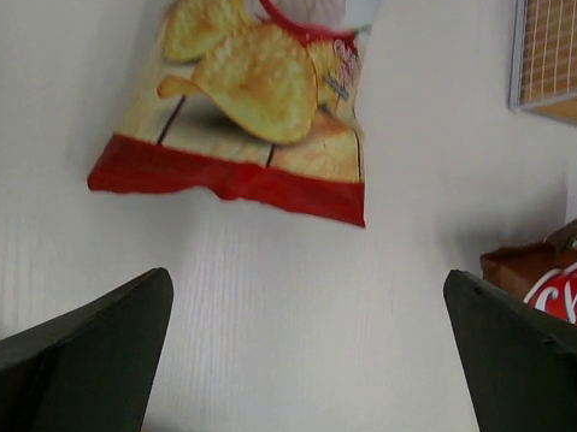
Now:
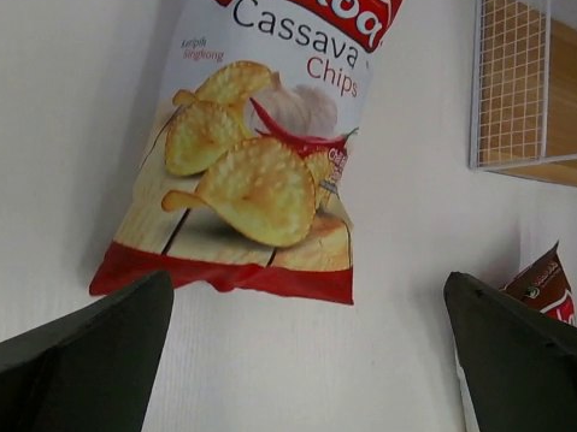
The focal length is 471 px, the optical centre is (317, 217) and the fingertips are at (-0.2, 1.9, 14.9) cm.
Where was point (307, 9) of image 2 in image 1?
out of view
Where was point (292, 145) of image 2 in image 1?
[294, 32]
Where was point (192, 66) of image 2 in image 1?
out of view
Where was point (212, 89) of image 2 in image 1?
out of view
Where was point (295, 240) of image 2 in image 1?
[296, 136]
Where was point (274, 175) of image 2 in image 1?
[273, 63]
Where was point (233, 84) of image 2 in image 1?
out of view
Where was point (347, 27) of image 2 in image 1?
out of view
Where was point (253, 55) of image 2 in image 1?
out of view
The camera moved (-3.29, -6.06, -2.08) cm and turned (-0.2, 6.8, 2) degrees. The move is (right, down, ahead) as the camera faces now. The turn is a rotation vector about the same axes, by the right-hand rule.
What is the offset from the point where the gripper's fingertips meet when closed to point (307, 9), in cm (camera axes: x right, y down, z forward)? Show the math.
Same point in image 1: out of view, so can't triangulate
Depth ≈ 28.6 cm
Right of the camera ≈ -0.6 cm
Down from the camera ≈ -12.8 cm
From the fingertips = (right, down, depth) - fingertips = (-0.6, -12.8, 28.6) - (-0.2, 1.9, 14.9) = (-0.4, -14.7, 13.7) cm
Between the fingers? no
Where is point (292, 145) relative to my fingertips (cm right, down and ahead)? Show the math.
Same point in image 1: (294, 32)
Lens distortion: small
Without the rotation = (294, 32) rotated by (0.2, -6.8, -2) degrees = (231, 29)
Disparity in y = 29 - 145 = -116 px
Pixels from centre = 29 - 217 = -188 px
Depth = (focal length · move down - pixels from centre · move ahead) / disparity = (471 · (-6.06) - (-188) · (-2.08)) / (-116) = (-2854.26 - 391.04) / (-116) = -3245.3 / (-116) = 28.0 cm
Right of the camera = (x - centre x) · depth / focal length = (292 - 317) · 28.0 / 471 = -1.5 cm
Down from the camera = (y - centre y) · depth / focal length = (145 - 217) · 28.0 / 471 = -4.3 cm
From the fingertips = (right, down, depth) - fingertips = (-1.5, -4.3, 28.0) - (-0.2, 1.9, 14.9) = (-1.3, -6.2, 13.1) cm
Between the fingers? no
